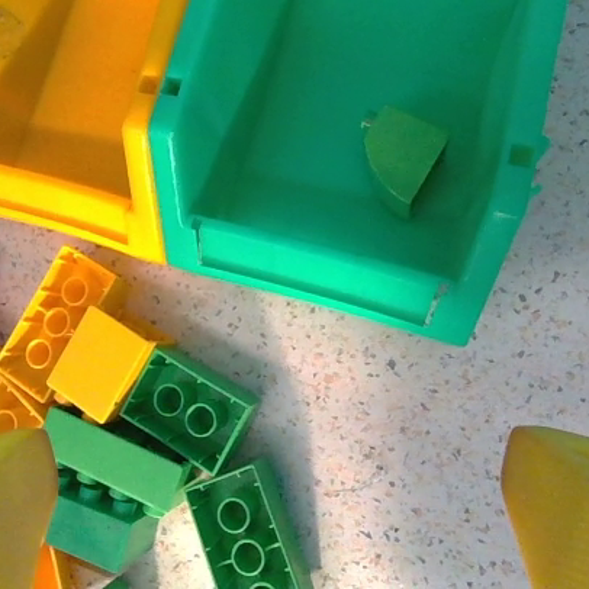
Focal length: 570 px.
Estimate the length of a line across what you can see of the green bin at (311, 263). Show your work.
Real size ~ 12.0 cm
Edge pixels: (183, 24), (543, 123)
Apparent size = sqrt((543 - 183)**2 + (123 - 24)**2) = 373 px
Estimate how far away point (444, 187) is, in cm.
24.0
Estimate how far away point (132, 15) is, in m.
0.291
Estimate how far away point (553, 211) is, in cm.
23.2
